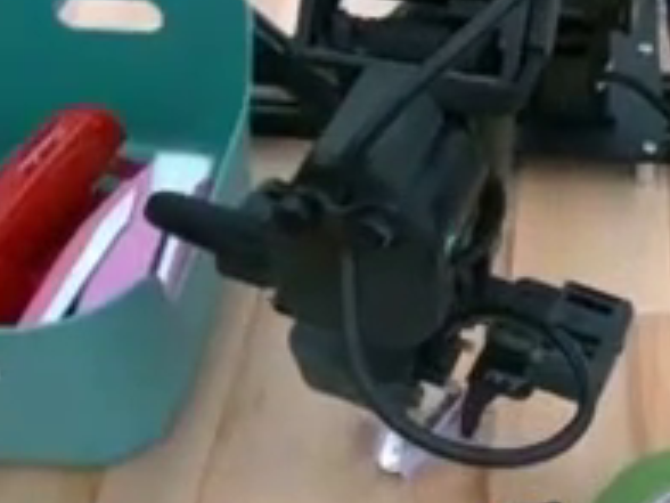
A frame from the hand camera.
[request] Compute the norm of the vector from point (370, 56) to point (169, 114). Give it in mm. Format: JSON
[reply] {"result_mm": 335}
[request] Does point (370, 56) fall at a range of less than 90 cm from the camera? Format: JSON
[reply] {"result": true}
